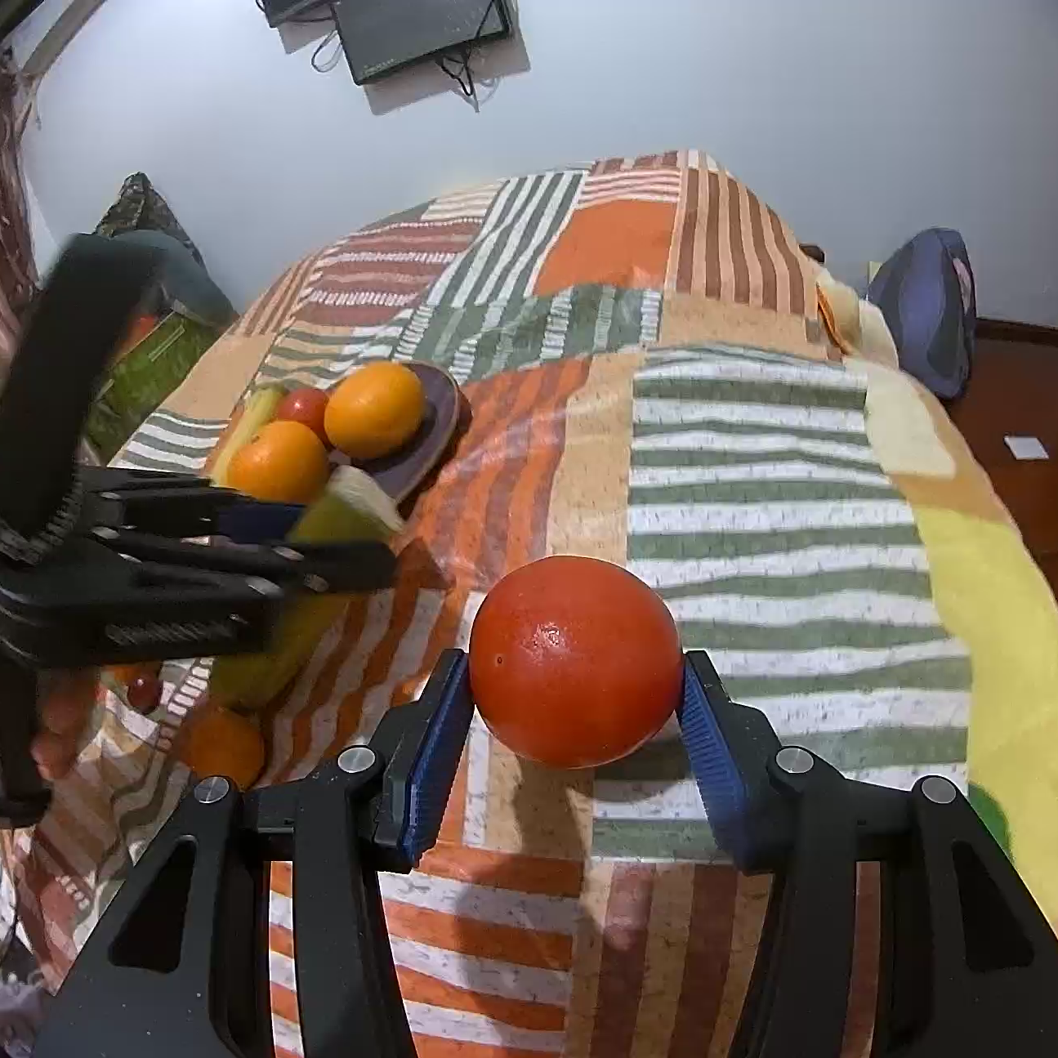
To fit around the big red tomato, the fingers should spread 0.047 m.
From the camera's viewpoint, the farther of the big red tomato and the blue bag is the blue bag.
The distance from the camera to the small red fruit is 0.192 m.
